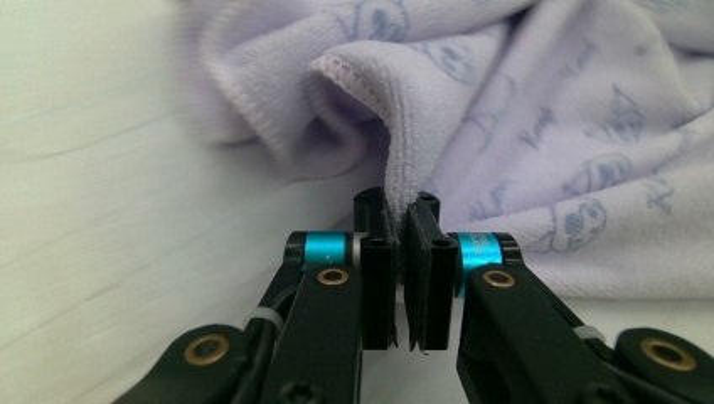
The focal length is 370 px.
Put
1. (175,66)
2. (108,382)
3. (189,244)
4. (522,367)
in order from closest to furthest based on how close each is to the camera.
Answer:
(522,367), (108,382), (189,244), (175,66)

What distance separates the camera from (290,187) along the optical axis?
0.134m

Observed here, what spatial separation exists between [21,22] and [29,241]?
0.119 m

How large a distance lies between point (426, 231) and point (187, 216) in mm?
84

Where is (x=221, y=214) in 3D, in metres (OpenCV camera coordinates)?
(-0.046, 0.004, 0.125)

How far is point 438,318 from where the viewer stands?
0.257 ft

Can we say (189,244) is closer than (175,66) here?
Yes

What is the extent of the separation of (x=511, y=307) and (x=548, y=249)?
0.056 metres

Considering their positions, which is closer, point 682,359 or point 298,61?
point 682,359

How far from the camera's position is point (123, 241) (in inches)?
4.54

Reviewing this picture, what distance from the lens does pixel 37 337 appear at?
0.098 metres

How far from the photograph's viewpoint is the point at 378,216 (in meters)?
0.088

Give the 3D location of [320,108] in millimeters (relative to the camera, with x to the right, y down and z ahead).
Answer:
(-12, -30, 117)

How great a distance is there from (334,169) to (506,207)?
0.192ft

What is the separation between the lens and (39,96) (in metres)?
0.143

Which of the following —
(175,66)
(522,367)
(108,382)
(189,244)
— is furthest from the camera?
(175,66)

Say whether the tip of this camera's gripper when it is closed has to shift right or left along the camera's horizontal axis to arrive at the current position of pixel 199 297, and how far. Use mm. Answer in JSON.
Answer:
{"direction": "left", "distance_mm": 57}

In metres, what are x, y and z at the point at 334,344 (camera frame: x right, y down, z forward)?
(-0.003, 0.021, 0.055)

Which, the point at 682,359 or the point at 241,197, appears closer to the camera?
the point at 682,359

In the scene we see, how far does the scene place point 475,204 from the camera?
0.119 metres

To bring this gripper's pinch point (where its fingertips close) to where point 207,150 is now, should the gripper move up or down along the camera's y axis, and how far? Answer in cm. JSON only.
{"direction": "up", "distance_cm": 2.7}

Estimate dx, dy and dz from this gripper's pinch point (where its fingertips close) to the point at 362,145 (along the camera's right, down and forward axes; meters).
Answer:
(-0.008, -0.027, 0.015)

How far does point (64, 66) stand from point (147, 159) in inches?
2.58

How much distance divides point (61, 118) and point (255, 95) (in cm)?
9.1

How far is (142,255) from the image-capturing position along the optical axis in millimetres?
114

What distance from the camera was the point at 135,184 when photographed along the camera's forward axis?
0.127 m

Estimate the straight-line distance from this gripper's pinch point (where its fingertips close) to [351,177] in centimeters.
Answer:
2.5
